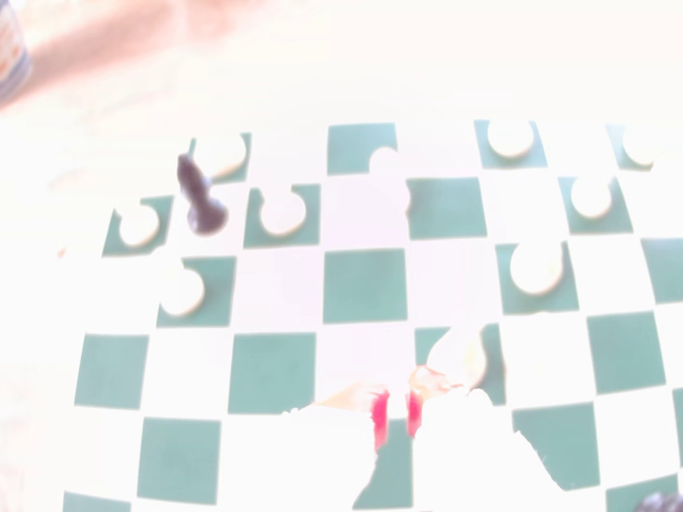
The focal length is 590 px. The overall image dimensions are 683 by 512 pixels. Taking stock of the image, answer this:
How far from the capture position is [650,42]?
1.099 feet

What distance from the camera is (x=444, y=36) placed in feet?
1.102

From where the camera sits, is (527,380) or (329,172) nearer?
(527,380)

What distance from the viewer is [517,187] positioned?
0.890 feet

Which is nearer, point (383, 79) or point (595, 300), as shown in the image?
point (595, 300)

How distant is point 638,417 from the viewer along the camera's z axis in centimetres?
20.6

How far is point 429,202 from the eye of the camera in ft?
0.889

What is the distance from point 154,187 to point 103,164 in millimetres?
44

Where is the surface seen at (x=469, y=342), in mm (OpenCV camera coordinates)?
(47, 32, 212)

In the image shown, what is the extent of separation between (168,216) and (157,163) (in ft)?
0.127

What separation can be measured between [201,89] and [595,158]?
227 millimetres

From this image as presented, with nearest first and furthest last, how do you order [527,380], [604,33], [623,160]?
[527,380] → [623,160] → [604,33]

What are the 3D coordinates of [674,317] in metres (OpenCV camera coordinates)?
(0.152, 0.028, 0.227)

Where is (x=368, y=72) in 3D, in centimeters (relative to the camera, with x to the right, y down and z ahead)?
(1.5, -10.6, 32.2)

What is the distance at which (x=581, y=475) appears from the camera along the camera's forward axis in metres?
0.198

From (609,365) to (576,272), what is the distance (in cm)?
4.7

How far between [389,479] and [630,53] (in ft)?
1.006

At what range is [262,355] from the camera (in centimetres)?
23.9

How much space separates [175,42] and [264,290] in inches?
8.19

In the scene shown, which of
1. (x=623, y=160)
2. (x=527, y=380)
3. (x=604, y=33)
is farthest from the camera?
(x=604, y=33)

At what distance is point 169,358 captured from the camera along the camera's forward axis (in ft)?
0.789

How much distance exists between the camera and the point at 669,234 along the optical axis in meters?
0.250
